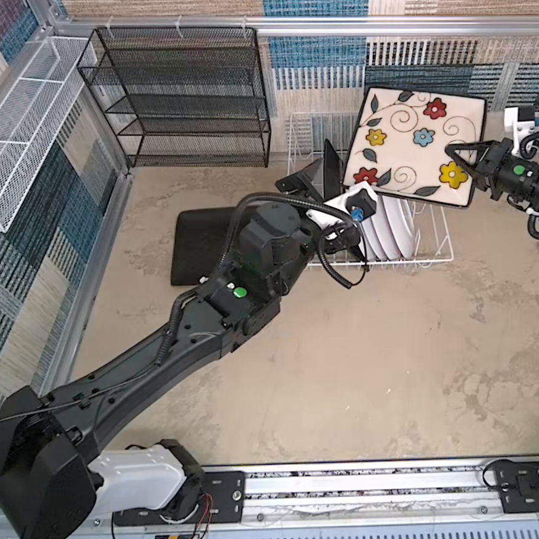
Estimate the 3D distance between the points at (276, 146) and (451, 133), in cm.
56.5
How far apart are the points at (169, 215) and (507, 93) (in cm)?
86.4
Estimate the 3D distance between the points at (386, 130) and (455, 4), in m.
0.352
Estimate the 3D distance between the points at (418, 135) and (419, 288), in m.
0.359
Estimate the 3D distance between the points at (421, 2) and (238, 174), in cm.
59.7
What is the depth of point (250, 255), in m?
0.541
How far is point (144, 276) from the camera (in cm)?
101.1
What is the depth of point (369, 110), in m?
0.827
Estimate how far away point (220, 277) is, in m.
0.571
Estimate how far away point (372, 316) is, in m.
0.943
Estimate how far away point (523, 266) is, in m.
1.012
